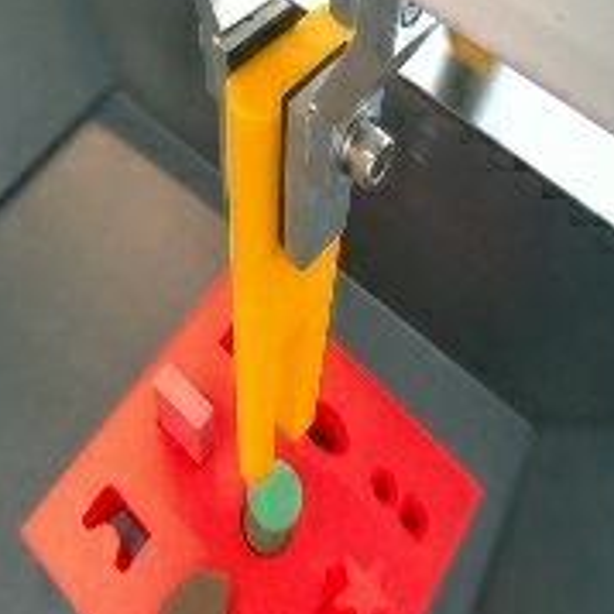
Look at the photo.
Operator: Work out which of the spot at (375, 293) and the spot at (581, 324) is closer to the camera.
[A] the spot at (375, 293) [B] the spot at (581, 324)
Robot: [B]
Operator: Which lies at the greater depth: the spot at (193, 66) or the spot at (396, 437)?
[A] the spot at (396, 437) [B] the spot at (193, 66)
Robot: [B]
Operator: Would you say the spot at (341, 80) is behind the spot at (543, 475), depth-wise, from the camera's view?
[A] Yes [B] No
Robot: [B]
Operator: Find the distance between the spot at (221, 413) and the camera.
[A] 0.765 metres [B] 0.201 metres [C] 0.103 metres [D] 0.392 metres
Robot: [D]
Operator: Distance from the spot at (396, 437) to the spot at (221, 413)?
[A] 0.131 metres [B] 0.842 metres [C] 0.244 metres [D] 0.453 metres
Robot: [A]
